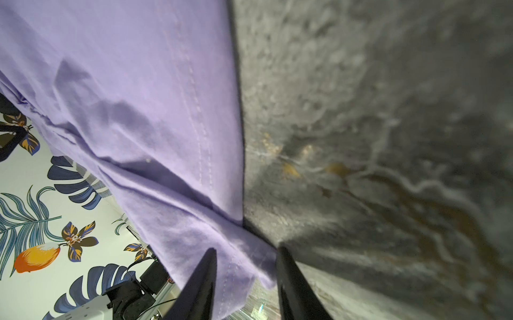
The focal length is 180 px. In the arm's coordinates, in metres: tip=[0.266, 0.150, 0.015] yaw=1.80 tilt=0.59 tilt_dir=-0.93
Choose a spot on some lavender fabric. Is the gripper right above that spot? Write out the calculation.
Lavender fabric: pixel (118, 74)
Spot straight below the gripper: (253, 252)
Offset right in the image ≈ -0.060 m
Offset up in the image ≈ 0.079 m
Image right, in the arm's axes = (cos(yaw), sin(yaw)) = (cos(1.80), sin(1.80)) = (-0.227, 0.974)
Image up, in the arm's axes = (-sin(yaw), cos(yaw)) = (-0.974, -0.227)
Move = offset right · image right + offset up · image up = -0.060 · (-0.227, 0.974) + 0.079 · (-0.974, -0.227) = (-0.063, -0.076) m
New position = tip + move = (0.266, 0.150) + (-0.063, -0.076) = (0.203, 0.074) m
Length of the move = √((-0.063)² + (-0.076)²) = 0.099 m
Lined up (within 0.02 m)? 0.099 ≥ 0.02, so no
